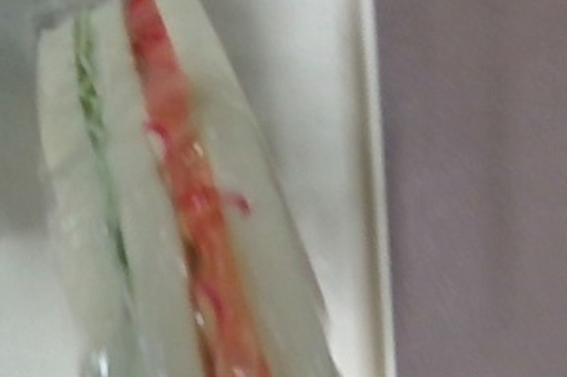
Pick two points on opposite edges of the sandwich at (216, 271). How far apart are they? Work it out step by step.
True span ≈ 5.0 cm
Edges: (66, 299), (307, 255)
Span in the image = sqrt((307 - 66)^2 + (299 - 255)^2) = 245 px
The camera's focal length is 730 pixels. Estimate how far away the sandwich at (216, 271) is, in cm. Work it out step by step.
Distance from the camera = focal length * true span / span in the image = 730 * 5.0 / 245 = 14.9 cm
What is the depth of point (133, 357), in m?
0.135
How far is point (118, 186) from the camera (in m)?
0.157
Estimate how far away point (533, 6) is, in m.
0.220
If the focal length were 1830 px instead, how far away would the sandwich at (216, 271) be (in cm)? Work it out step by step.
Distance from the camera = focal length * true span / span in the image = 1830 * 5.0 / 245 = 37.3 cm
